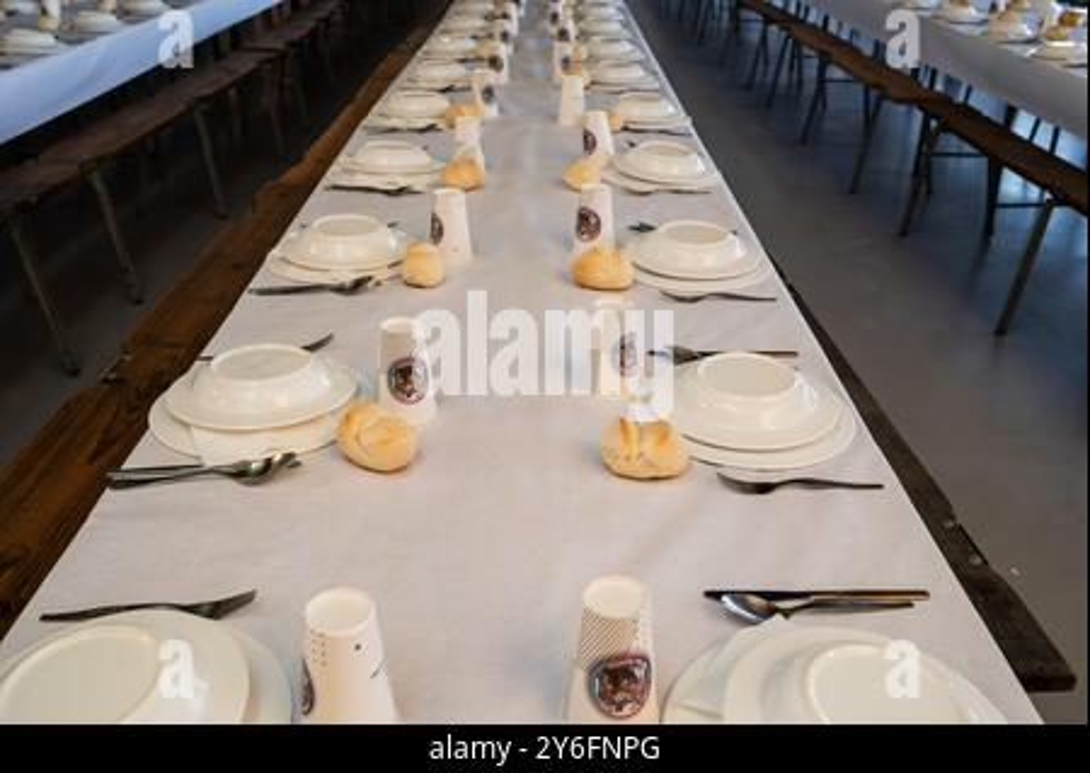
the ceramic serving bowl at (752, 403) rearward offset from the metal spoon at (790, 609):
0.25 m
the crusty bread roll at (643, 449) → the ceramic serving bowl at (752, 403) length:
0.15 m
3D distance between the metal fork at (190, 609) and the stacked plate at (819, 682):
0.57 m
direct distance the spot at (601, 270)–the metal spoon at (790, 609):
0.77 m
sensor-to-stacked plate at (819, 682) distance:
1.22 m
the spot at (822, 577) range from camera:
1.42 m
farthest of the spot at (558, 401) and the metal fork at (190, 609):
the spot at (558, 401)
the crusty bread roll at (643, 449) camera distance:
1.55 m
